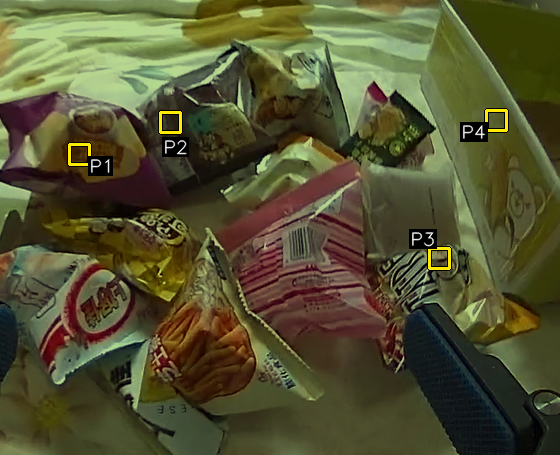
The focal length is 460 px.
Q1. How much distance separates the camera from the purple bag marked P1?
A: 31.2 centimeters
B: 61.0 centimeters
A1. A: 31.2 centimeters

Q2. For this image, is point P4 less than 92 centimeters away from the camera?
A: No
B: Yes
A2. B: Yes

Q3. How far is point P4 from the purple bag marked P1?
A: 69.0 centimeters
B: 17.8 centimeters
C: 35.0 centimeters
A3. C: 35.0 centimeters

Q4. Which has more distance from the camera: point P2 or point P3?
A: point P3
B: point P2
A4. B: point P2

